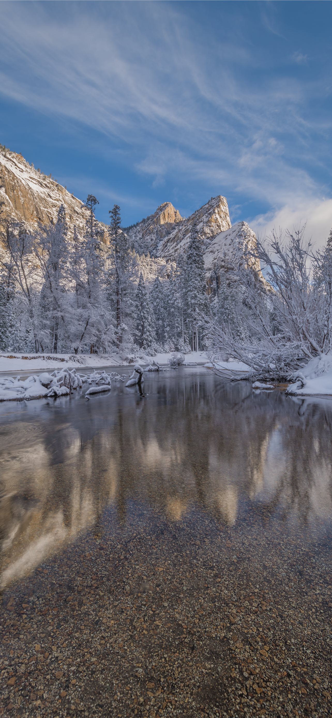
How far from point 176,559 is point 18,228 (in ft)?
106

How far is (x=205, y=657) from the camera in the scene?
1277mm

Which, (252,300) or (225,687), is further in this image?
(252,300)

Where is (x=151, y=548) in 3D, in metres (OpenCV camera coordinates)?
(-0.11, 1.44, 2.12)

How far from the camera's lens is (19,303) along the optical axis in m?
29.0

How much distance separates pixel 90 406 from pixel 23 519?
6509mm

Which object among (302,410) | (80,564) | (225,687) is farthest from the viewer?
(302,410)

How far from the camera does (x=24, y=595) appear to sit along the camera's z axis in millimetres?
1708

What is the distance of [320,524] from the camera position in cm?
244

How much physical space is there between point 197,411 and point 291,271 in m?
7.05

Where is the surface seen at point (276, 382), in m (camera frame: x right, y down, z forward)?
(5.80, 1.21, 14.67)

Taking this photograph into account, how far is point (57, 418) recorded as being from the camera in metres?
7.27

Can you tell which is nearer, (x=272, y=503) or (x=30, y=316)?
(x=272, y=503)

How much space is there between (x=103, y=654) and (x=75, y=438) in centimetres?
421

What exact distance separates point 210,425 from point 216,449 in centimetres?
159

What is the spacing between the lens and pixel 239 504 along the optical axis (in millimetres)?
2768

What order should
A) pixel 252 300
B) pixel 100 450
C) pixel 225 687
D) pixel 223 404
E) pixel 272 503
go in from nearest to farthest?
pixel 225 687 → pixel 272 503 → pixel 100 450 → pixel 223 404 → pixel 252 300

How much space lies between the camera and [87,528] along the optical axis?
2.41 metres

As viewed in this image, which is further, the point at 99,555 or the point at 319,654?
the point at 99,555

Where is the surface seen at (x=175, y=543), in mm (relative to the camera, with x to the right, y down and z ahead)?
(74, 1442, 2195)

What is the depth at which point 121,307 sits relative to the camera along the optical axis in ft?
120

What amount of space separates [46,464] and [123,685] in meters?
3.23

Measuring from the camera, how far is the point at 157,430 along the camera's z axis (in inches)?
224
